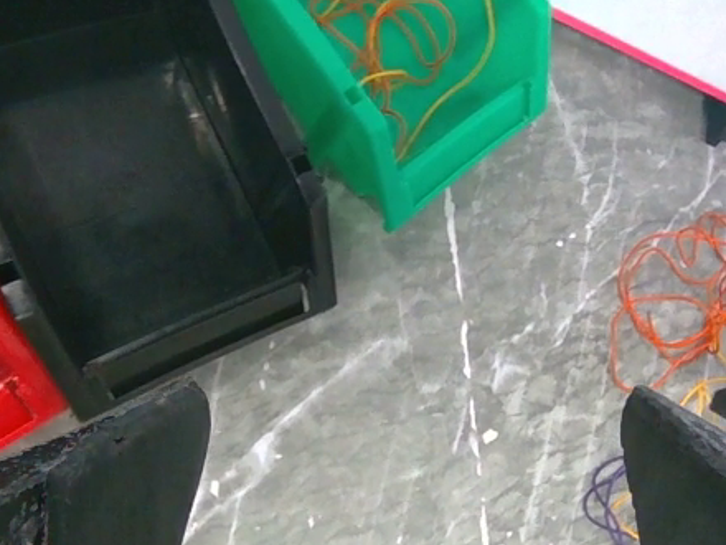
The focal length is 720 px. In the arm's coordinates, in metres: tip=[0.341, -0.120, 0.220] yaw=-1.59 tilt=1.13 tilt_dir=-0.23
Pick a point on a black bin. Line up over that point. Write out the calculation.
Black bin: at (55, 25)
Spot straight below the gripper: (246, 424)
Gap right in the picture ≈ -0.100 m
Gap up in the picture ≈ 0.176 m
Picture right, in the arm's axes = (cos(yaw), sin(yaw)) = (cos(-1.59), sin(-1.59)) = (-0.019, -1.000)
Picture up, in the arm's axes = (-sin(yaw), cos(yaw)) = (1.000, -0.019)
Move = gap right × picture right + gap up × picture up = -0.100 × (-0.019, -1.000) + 0.176 × (1.000, -0.019) = (0.178, 0.097) m
Goal = tip + move = (0.341, -0.120) + (0.178, 0.097) = (0.519, -0.023) m
Length of the move = √(0.178² + 0.097²) = 0.203 m
Lined up before moving (within 0.02 m)? 0.203 ≥ 0.02, so no
